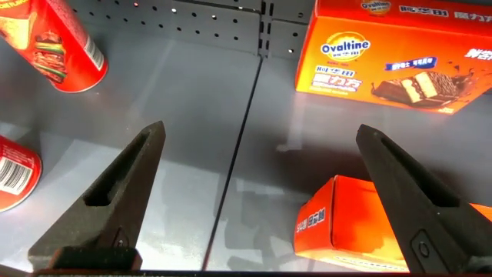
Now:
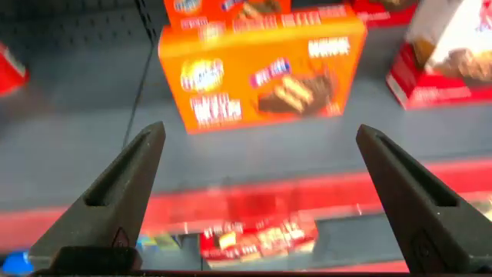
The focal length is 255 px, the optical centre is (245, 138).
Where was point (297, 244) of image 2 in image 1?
out of view
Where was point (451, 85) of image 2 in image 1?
out of view
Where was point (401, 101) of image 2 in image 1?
out of view
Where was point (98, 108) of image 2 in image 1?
[186, 153]
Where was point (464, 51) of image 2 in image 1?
out of view
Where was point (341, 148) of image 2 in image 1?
out of view
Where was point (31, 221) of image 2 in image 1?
out of view
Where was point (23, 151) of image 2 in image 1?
hidden
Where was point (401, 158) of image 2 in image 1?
on the gripper
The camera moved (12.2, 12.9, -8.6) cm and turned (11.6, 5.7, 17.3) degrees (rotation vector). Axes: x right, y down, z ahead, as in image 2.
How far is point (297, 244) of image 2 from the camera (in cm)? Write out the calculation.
Match in image 1: out of view, so can't triangulate
Depth ≈ 55.6 cm
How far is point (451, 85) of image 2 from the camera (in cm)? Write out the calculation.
Match in image 1: out of view, so can't triangulate
Depth ≈ 26.8 cm
